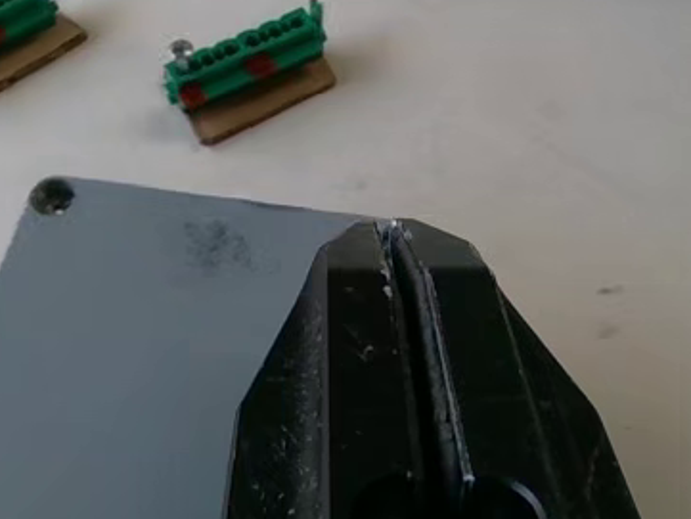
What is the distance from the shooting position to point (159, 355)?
120 mm

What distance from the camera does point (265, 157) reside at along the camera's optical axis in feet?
0.676

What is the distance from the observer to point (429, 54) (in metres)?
0.226

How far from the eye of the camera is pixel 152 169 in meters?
0.203

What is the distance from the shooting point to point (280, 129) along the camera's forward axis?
210 mm

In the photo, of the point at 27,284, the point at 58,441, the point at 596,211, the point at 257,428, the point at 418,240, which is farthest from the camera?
the point at 596,211

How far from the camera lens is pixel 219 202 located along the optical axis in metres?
0.133

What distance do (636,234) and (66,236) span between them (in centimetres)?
14.1

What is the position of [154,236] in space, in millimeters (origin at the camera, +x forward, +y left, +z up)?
(130, 33, 4)

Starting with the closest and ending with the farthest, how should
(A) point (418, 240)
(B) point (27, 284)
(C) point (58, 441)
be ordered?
(A) point (418, 240) → (C) point (58, 441) → (B) point (27, 284)

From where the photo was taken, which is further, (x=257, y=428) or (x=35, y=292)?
(x=35, y=292)

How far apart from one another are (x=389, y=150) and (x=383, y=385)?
149 millimetres

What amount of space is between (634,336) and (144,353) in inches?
4.69

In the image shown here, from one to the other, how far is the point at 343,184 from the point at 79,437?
113 mm

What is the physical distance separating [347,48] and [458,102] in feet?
0.124

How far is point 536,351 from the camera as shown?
0.072m

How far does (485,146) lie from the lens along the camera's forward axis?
0.210 meters

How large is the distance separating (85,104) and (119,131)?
1.5 cm

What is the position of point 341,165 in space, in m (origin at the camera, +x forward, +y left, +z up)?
(0.206, 0.001, 0.026)

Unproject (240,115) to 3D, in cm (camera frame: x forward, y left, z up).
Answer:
(20.8, 2.9, 4.0)

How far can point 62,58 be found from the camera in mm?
220

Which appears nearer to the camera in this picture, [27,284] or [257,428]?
[257,428]

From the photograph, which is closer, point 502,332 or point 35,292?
point 502,332
